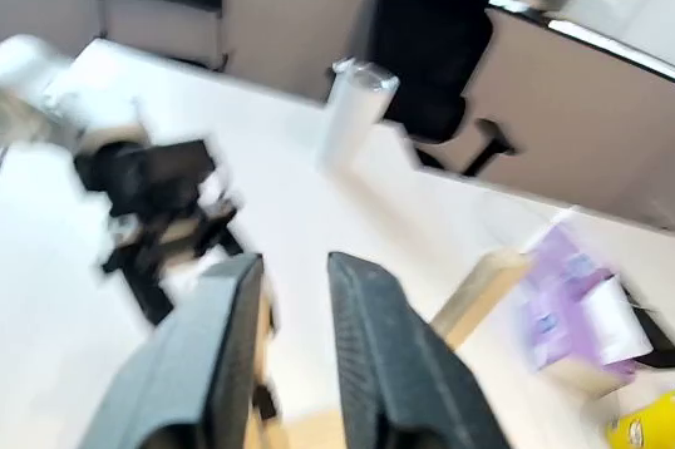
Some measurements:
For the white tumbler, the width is 8cm.
